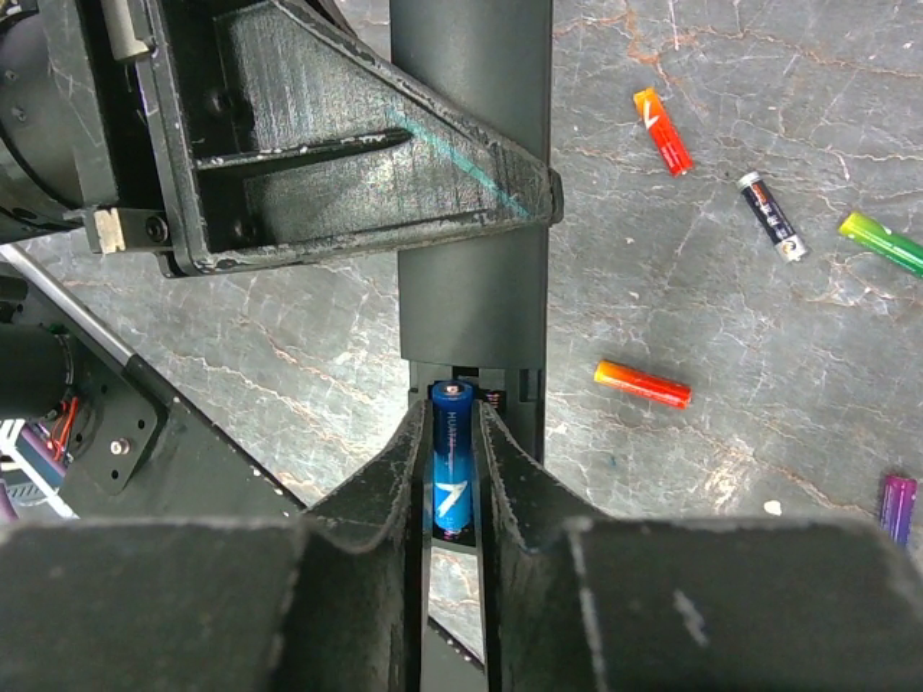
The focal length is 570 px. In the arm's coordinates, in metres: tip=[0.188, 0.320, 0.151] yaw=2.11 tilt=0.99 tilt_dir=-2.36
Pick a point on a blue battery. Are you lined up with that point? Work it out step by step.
Blue battery: at (453, 397)
Spot straight below the gripper: (450, 415)
Gap right in the image ≈ 0.004 m
Gap up in the image ≈ 0.005 m
Image right, in the arm's axes = (cos(yaw), sin(yaw)) = (cos(2.11), sin(2.11)) = (-0.513, 0.858)
Image up, in the arm's axes = (-sin(yaw), cos(yaw)) = (-0.858, -0.513)
Move = gap right × image right + gap up × image up = 0.004 × (-0.513, 0.858) + 0.005 × (-0.858, -0.513) = (-0.006, 0.001) m
Target = tip + move = (0.188, 0.320) + (-0.006, 0.001) = (0.182, 0.321) m
Length of the move = √((-0.006)² + 0.001²) = 0.006 m
Lined up (within 0.02 m)? 0.006 < 0.02, so yes
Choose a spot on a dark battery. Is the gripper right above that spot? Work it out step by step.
Dark battery: at (789, 245)
Spot straight below the gripper: (450, 415)
Gap right in the image ≈ 0.106 m
Gap up in the image ≈ 0.065 m
Image right, in the arm's axes = (cos(yaw), sin(yaw)) = (cos(2.11), sin(2.11)) = (-0.513, 0.858)
Image up, in the arm's axes = (-sin(yaw), cos(yaw)) = (-0.858, -0.513)
Move = gap right × image right + gap up × image up = 0.106 × (-0.513, 0.858) + 0.065 × (-0.858, -0.513) = (-0.110, 0.058) m
Target = tip + move = (0.188, 0.320) + (-0.110, 0.058) = (0.078, 0.378) m
Length of the move = √((-0.110)² + 0.058²) = 0.124 m
Lined up (within 0.02 m)? 0.124 ≥ 0.02, so no
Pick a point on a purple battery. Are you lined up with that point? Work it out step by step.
Purple battery: at (899, 498)
Spot straight below the gripper: (450, 415)
Gap right in the image ≈ 0.141 m
Gap up in the image ≈ -0.040 m
Image right, in the arm's axes = (cos(yaw), sin(yaw)) = (cos(2.11), sin(2.11)) = (-0.513, 0.858)
Image up, in the arm's axes = (-sin(yaw), cos(yaw)) = (-0.858, -0.513)
Move = gap right × image right + gap up × image up = 0.141 × (-0.513, 0.858) + (-0.040) × (-0.858, -0.513) = (-0.038, 0.141) m
Target = tip + move = (0.188, 0.320) + (-0.038, 0.141) = (0.150, 0.461) m
Length of the move = √((-0.038)² + 0.141²) = 0.146 m
Lined up (within 0.02 m)? 0.146 ≥ 0.02, so no
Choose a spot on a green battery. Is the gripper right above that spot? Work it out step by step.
Green battery: at (860, 229)
Spot straight below the gripper: (450, 415)
Gap right in the image ≈ 0.132 m
Gap up in the image ≈ 0.069 m
Image right, in the arm's axes = (cos(yaw), sin(yaw)) = (cos(2.11), sin(2.11)) = (-0.513, 0.858)
Image up, in the arm's axes = (-sin(yaw), cos(yaw)) = (-0.858, -0.513)
Move = gap right × image right + gap up × image up = 0.132 × (-0.513, 0.858) + 0.069 × (-0.858, -0.513) = (-0.127, 0.078) m
Target = tip + move = (0.188, 0.320) + (-0.127, 0.078) = (0.061, 0.398) m
Length of the move = √((-0.127)² + 0.078²) = 0.149 m
Lined up (within 0.02 m)? 0.149 ≥ 0.02, so no
